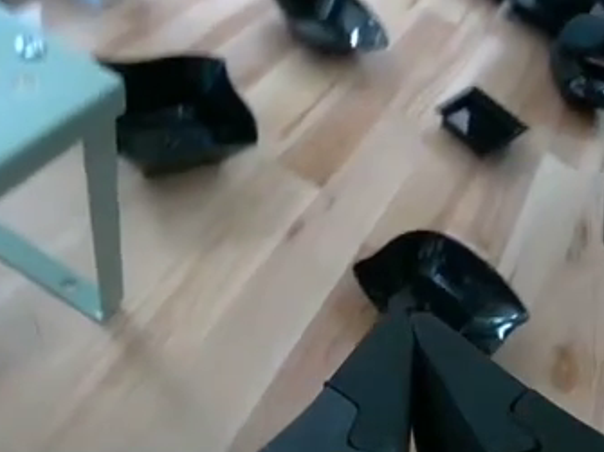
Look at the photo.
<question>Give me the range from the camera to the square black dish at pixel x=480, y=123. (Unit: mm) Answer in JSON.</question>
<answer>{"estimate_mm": 479}</answer>
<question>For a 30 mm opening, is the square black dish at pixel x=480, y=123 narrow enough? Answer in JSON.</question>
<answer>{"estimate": false}</answer>
